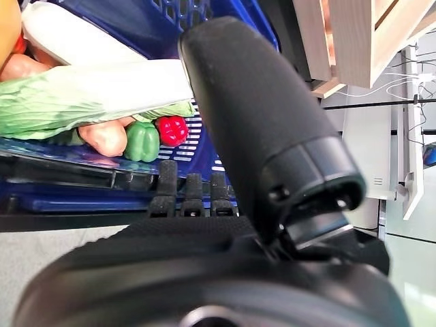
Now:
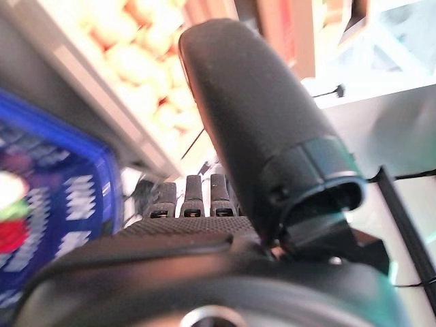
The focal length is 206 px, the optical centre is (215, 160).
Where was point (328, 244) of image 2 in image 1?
on the gripper
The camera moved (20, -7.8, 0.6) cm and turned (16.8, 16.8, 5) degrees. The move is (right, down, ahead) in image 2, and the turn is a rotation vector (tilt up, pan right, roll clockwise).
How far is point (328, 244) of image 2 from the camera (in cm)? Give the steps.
Same point in image 1: it moves with the camera, so can't triangulate
Depth ≈ 5.6 cm
